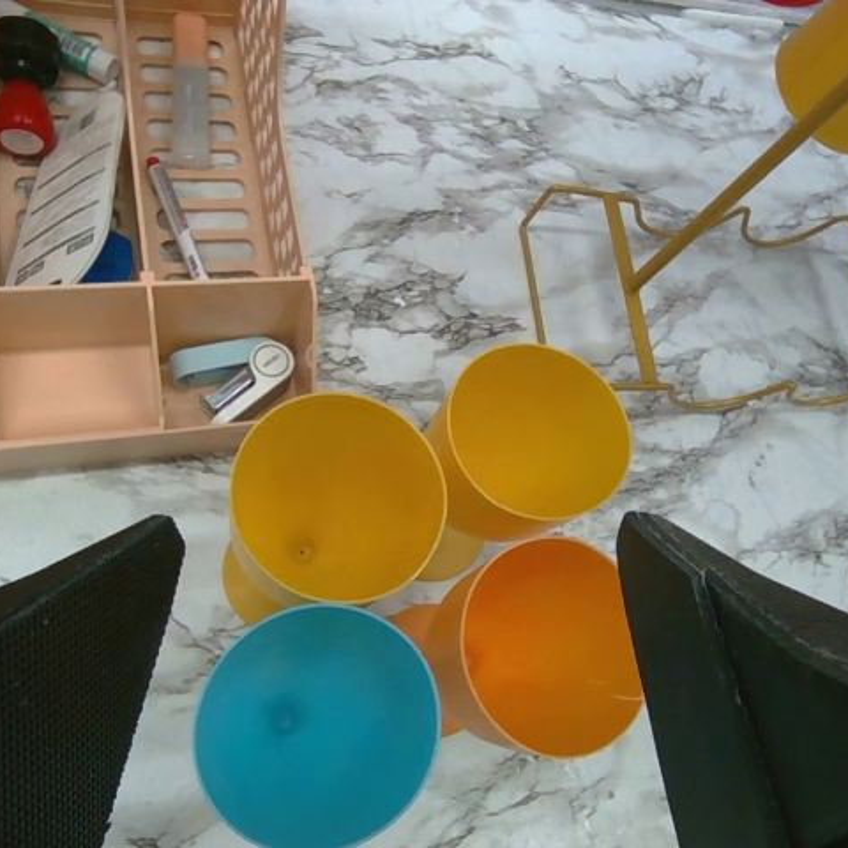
Taking x as the pixel column, increasing rightward, which object would argmin over x return: the blue cup near column 315, row 725 or the orange cup near column 545, row 645? the blue cup
Numbering the items starting from the image's right edge, which gets number 1, the orange cup near column 545, row 645 or the blue cup near column 315, row 725? the orange cup
